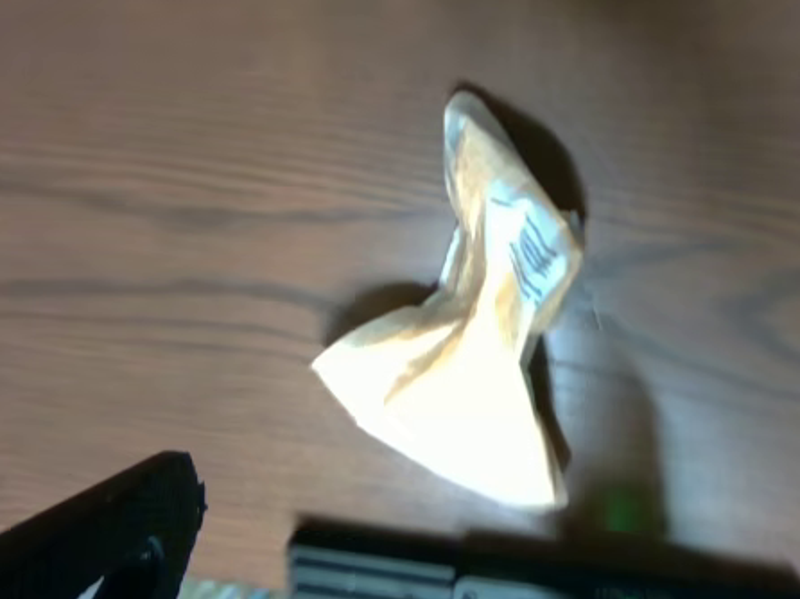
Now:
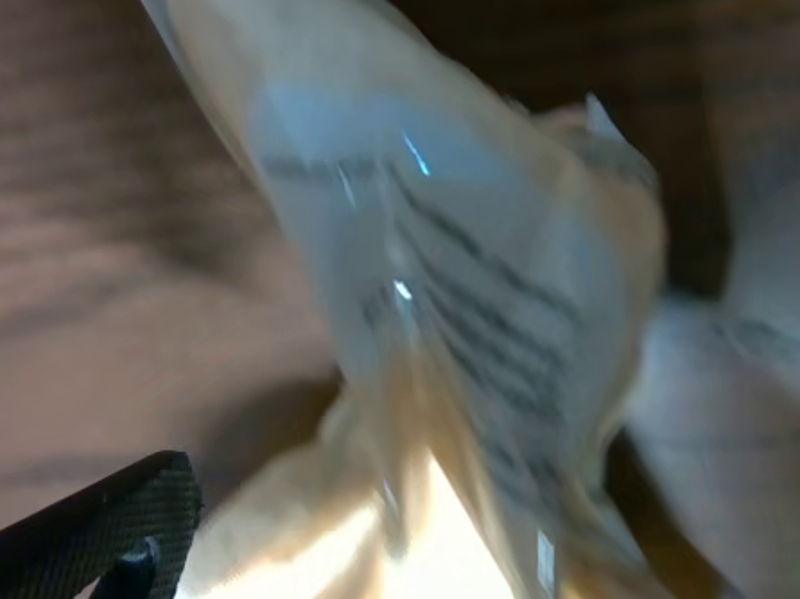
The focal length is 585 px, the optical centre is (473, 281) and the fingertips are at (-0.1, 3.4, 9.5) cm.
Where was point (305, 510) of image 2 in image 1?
[415, 325]
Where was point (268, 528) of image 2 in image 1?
[399, 328]
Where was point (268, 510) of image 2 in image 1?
[399, 322]
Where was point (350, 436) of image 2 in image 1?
[440, 305]
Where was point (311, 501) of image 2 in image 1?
[417, 323]
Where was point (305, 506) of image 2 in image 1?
[415, 324]
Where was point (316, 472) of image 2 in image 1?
[420, 315]
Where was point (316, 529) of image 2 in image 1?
[420, 332]
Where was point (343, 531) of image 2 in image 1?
[433, 334]
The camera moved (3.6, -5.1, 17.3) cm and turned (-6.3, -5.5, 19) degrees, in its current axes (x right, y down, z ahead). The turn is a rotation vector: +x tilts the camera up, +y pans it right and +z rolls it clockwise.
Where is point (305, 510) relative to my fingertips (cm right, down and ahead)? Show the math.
Same point in image 1: (415, 325)
Lens distortion: small
With the camera's turn undone = (415, 325) rotated by (6.3, 5.5, -19) degrees = (477, 269)
Shift in y = 269 - 510 = -241 px
Pixels from centre = 269 - 281 = -12 px
Depth = (focal length * move down - pixels from centre * move ahead) / shift = (585 * (-5.1) - (-12) * 17.3) / (-241) = (-2983.5 - (-207.6)) / (-241) = -2775.9 / (-241) = 11.5 cm
Right of the camera = (x - centre x) * depth / focal length = (305 - 473) * 11.5 / 585 = -3.3 cm
Down from the camera = (y - centre y) * depth / focal length = (510 - 281) * 11.5 / 585 = 4.5 cm
From the fingertips = (right, down, depth) - fingertips = (-3.3, 4.5, 11.5) - (-0.1, 3.4, 9.5) = (-3.2, 1.1, 2.0) cm
Between the fingers? no
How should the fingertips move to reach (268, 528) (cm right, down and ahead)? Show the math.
Same point in image 1: (399, 328)
Lens distortion: small
With the camera's turn undone = (399, 328) rotated by (6.3, 5.5, -19) degrees = (463, 277)
Shift in y = 277 - 528 = -251 px
Pixels from centre = 277 - 281 = -4 px
Depth = (focal length * move down - pixels from centre * move ahead) / shift = (585 * (-5.1) - (-4) * 17.3) / (-251) = (-2983.5 - (-69.2)) / (-251) = -2914.3 / (-251) = 11.6 cm
Right of the camera = (x - centre x) * depth / focal length = (268 - 473) * 11.6 / 585 = -4.1 cm
Down from the camera = (y - centre y) * depth / focal length = (528 - 281) * 11.6 / 585 = 4.9 cm
From the fingertips = (right, down, depth) - fingertips = (-4.1, 4.9, 11.6) - (-0.1, 3.4, 9.5) = (-4.0, 1.5, 2.1) cm
Between the fingers? no
